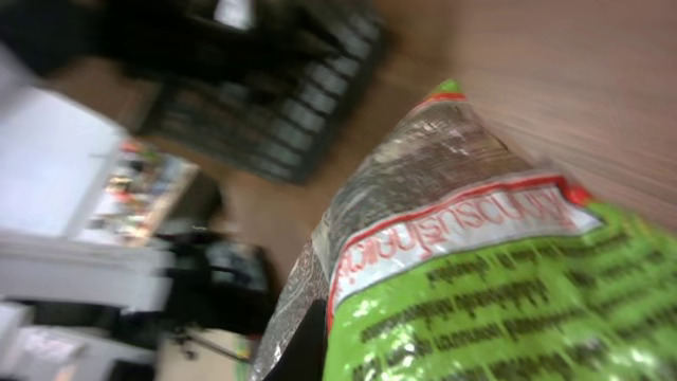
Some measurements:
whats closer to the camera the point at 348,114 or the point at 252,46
the point at 252,46

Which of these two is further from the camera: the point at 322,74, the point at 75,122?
the point at 75,122

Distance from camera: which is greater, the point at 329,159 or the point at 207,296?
the point at 329,159

